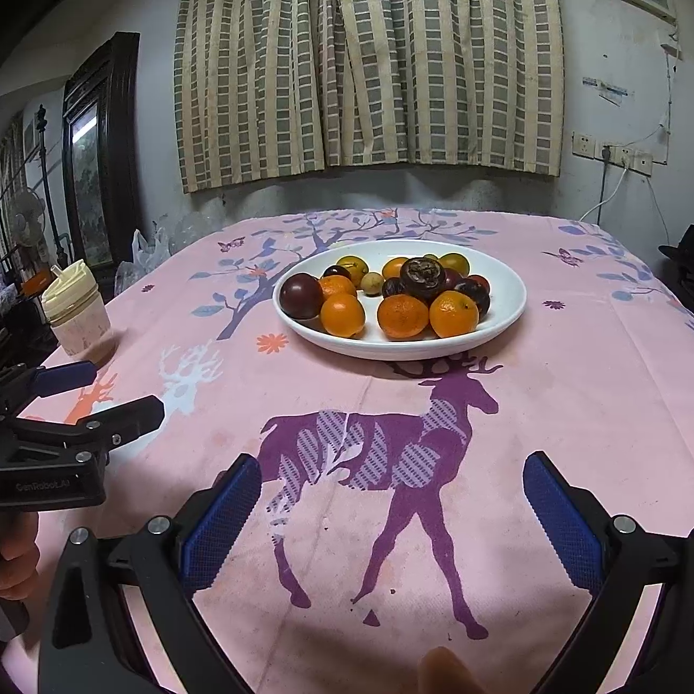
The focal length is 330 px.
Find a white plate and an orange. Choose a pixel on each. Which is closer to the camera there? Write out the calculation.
White plate: pixel (508, 294), depth ≈ 31.1 cm
Orange: pixel (455, 314), depth ≈ 24.9 cm
Compare the depths: 24.9 < 31.1
Closer: orange
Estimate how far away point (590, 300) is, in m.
0.330
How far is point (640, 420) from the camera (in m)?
0.189
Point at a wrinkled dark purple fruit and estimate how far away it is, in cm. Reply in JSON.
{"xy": [300, 294], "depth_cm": 25.7}
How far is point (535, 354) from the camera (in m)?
0.258
